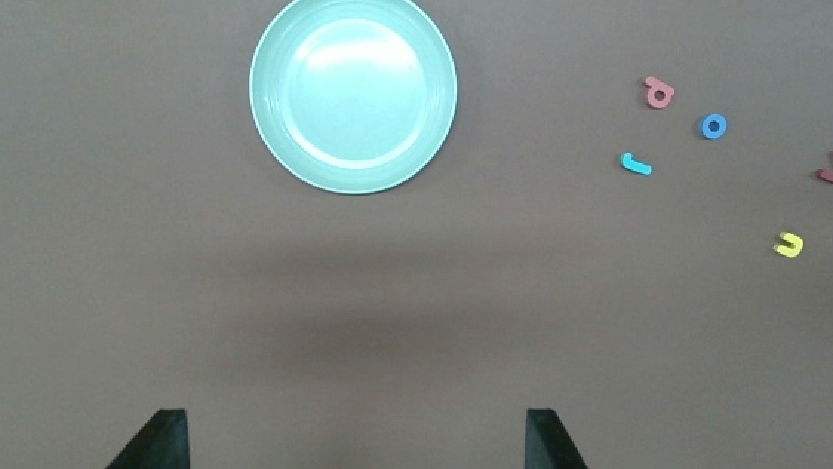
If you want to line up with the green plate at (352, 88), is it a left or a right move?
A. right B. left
B
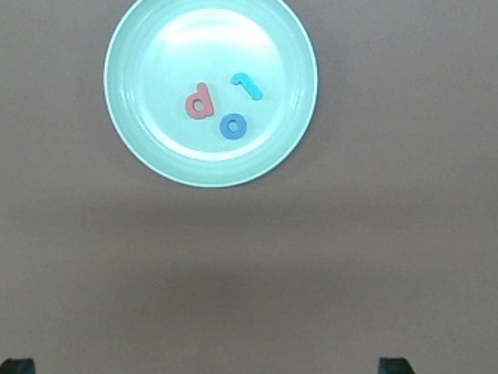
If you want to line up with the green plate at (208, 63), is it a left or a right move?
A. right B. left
B
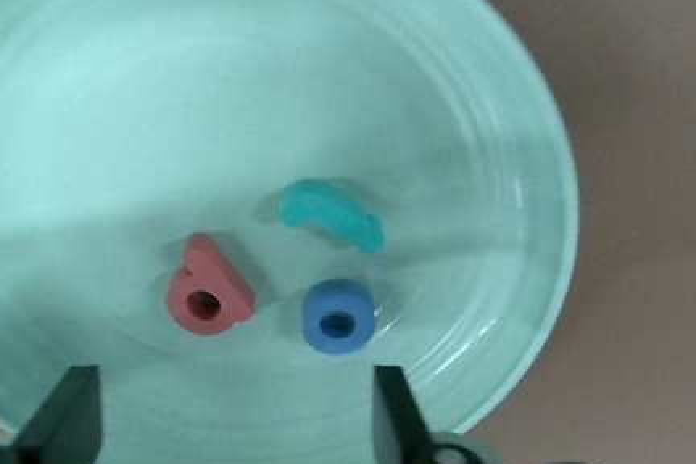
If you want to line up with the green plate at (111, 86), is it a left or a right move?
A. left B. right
A
